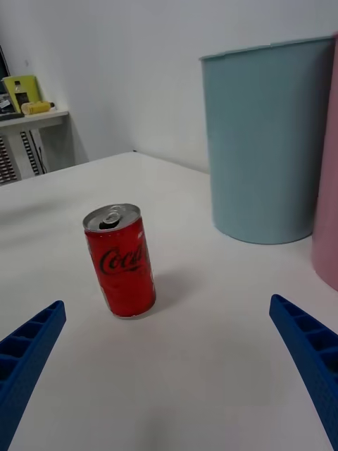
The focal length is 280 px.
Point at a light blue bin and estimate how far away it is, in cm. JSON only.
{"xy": [268, 141], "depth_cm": 29.5}
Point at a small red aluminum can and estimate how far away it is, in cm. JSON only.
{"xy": [120, 261], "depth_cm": 23.9}
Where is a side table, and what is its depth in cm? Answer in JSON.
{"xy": [32, 120], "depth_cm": 141.0}
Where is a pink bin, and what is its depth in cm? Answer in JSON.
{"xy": [328, 219], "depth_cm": 26.5}
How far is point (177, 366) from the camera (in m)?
0.223
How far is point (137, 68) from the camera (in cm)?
74.7
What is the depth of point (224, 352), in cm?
22.9
